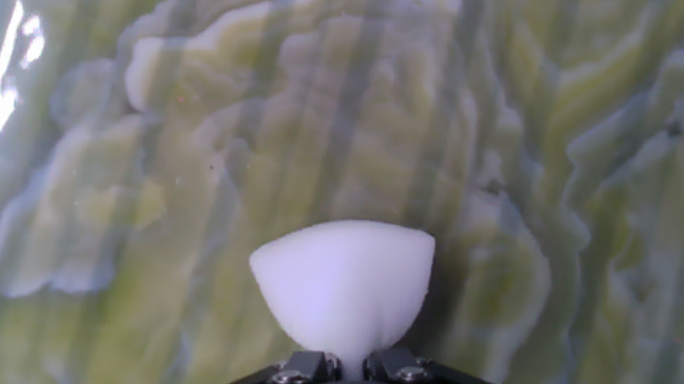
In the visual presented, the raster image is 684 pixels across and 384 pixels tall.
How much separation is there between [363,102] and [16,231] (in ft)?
0.510

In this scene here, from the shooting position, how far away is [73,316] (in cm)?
27.5

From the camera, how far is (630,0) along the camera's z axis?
27.6 cm

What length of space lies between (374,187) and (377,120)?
29 mm

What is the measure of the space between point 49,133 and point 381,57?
0.474ft

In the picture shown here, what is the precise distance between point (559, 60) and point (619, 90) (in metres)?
0.029

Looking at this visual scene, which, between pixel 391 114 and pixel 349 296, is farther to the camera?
pixel 391 114

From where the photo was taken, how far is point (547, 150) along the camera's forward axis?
0.275m

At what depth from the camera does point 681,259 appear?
0.894 ft

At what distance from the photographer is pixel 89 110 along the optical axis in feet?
0.910

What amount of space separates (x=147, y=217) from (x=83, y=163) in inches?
1.40

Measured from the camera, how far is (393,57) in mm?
277

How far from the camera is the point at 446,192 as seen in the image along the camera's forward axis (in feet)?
0.901

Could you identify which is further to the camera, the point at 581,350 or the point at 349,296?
the point at 581,350

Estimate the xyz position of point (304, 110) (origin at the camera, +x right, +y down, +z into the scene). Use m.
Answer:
(-0.016, -0.035, 0.277)

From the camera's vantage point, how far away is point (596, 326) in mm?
272

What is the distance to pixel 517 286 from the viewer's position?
27.3cm

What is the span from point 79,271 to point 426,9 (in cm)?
18.5

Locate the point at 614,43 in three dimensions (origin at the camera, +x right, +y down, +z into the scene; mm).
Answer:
(118, -64, 276)

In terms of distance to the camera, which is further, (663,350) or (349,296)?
(663,350)

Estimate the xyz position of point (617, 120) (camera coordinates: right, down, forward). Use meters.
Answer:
(0.119, -0.031, 0.275)
